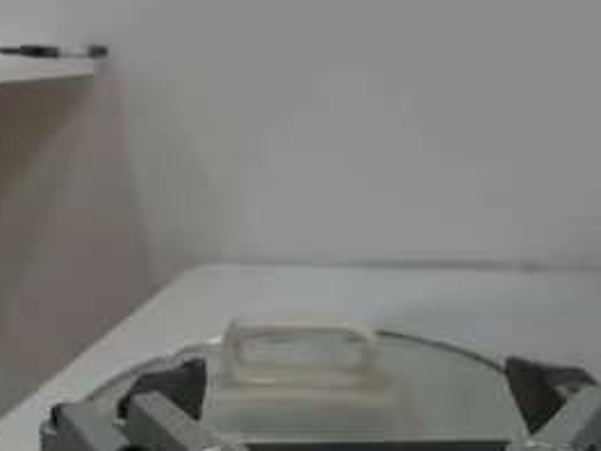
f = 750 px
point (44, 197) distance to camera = 809 millimeters
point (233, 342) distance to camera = 431 millimeters
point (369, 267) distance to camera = 733 millimeters
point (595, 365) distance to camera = 499 millimeters
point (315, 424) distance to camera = 416 millimeters
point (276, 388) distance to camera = 419 millimeters
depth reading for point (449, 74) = 688 millimeters
